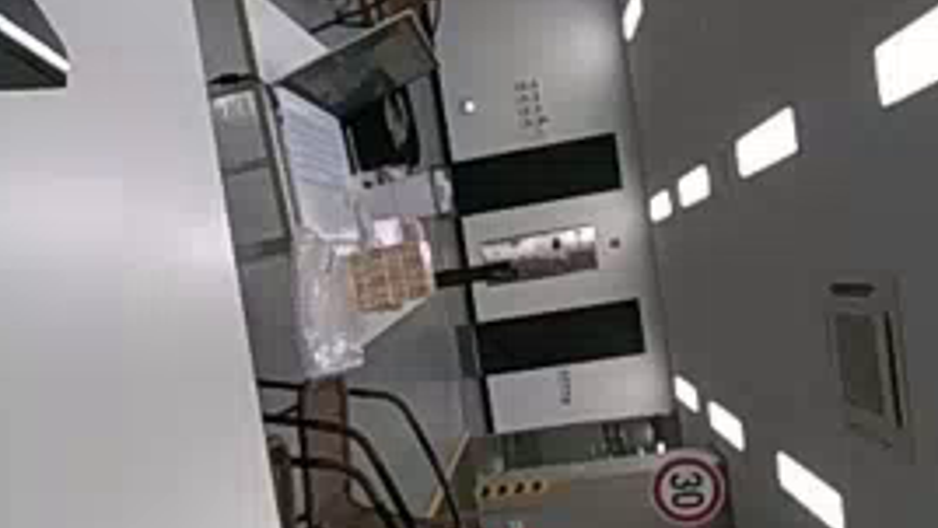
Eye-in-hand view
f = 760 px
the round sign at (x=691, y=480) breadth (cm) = 44
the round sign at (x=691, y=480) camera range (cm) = 477
